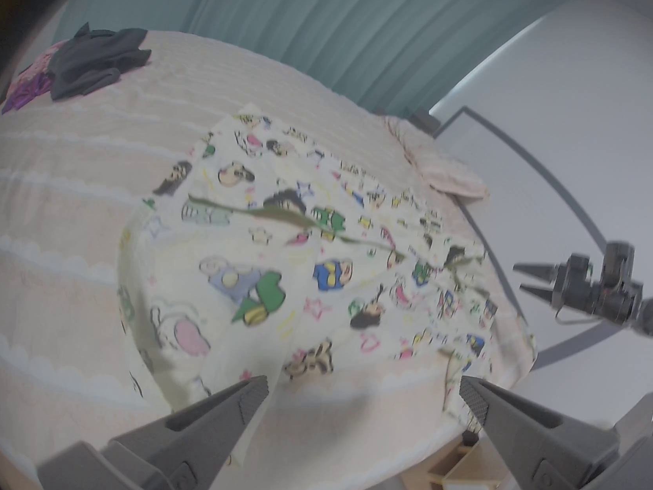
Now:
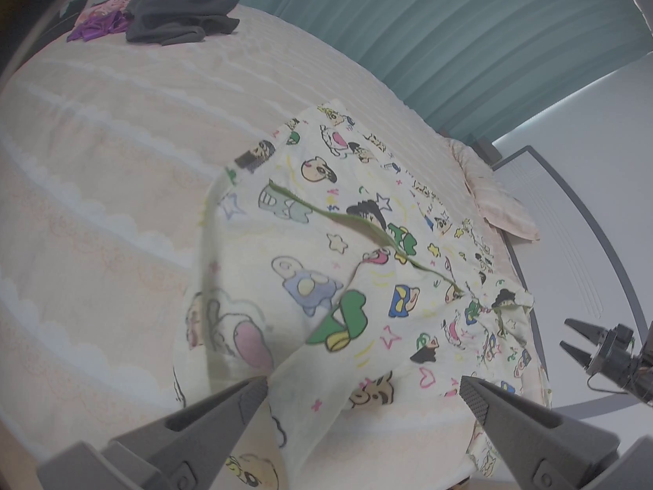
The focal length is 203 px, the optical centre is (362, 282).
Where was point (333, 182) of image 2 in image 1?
[251, 181]
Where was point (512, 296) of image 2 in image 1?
[461, 251]
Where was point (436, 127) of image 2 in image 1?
[370, 107]
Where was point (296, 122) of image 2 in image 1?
[211, 135]
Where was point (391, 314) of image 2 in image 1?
[322, 288]
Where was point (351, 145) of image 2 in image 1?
[268, 143]
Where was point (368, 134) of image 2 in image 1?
[287, 128]
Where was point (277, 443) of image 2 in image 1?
hidden
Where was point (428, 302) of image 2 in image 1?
[367, 272]
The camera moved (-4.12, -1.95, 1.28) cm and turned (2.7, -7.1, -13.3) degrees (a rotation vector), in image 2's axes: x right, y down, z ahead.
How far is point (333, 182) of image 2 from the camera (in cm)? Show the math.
Same point in image 1: (251, 181)
Lens distortion: too large to triangulate
Depth ≈ 19.9 cm
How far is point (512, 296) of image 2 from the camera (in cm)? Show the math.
Same point in image 1: (461, 251)
Lens distortion: too large to triangulate
Depth ≈ 33.7 cm
